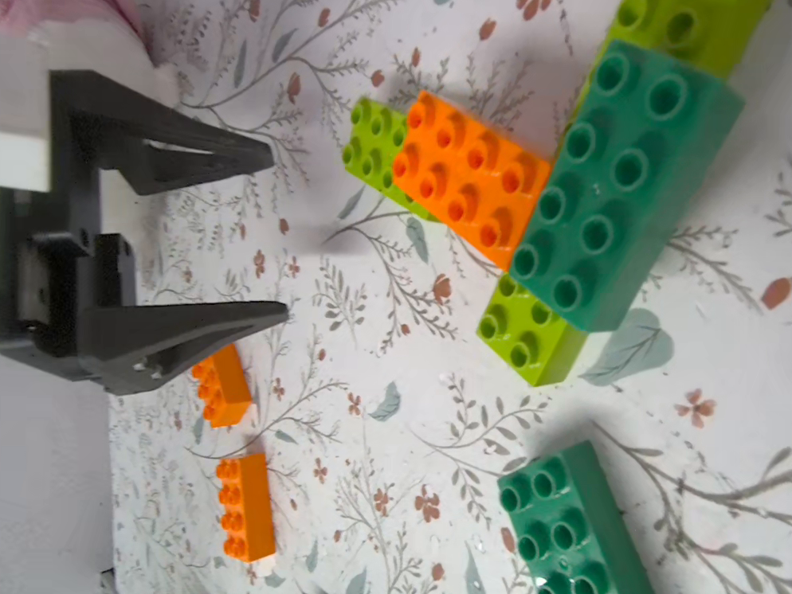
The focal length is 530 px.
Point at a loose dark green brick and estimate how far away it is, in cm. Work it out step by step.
Position in the image: (584, 555)
Edges: (536, 583), (634, 546)
Size in the image = √((634 - 536)² + (583 - 546)²) = 105 px
True size ≈ 3.5 cm
Depth = focal length × true size / size in the image = 530 × 3.5 / 105 = 17.7 cm
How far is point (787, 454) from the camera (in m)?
0.146
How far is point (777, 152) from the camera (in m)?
0.144
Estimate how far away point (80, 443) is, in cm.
69.9
